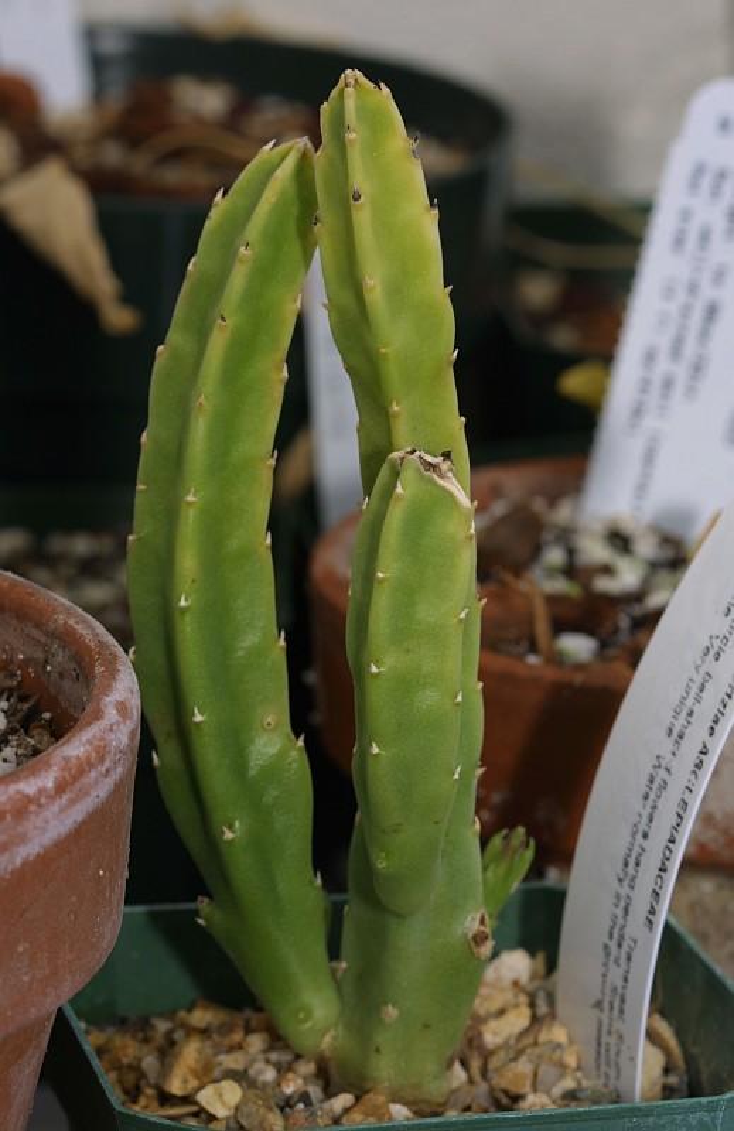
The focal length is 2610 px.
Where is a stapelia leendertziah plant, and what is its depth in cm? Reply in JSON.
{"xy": [383, 629], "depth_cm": 29.5}
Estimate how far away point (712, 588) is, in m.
0.316
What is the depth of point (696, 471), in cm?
44.0
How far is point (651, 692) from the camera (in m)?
0.323
